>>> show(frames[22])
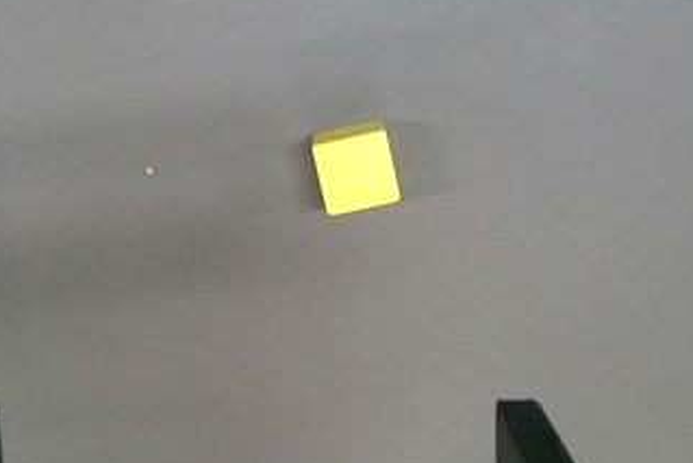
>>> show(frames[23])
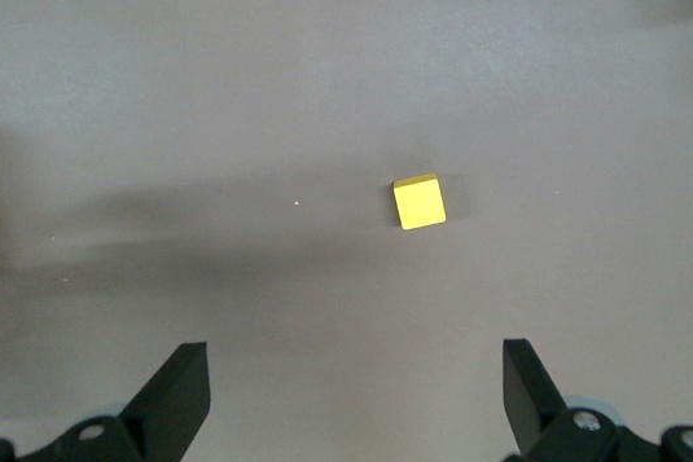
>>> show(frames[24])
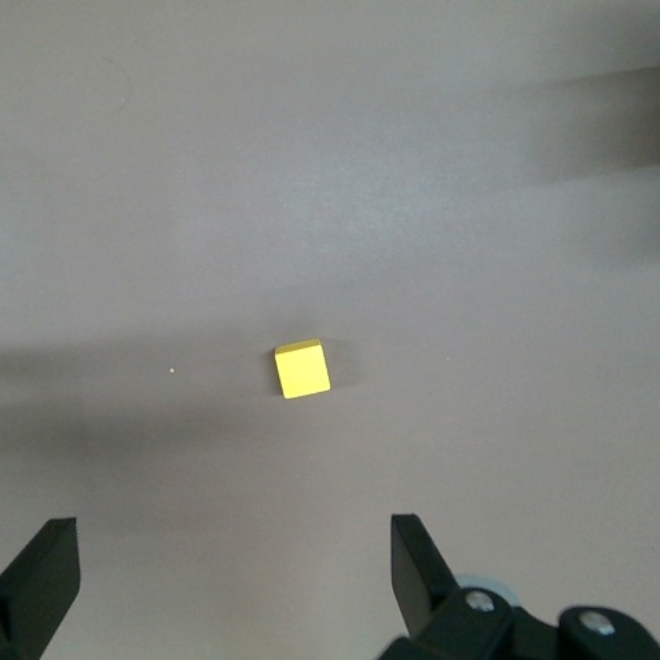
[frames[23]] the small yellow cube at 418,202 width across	0.05m
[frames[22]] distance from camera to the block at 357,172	0.55m
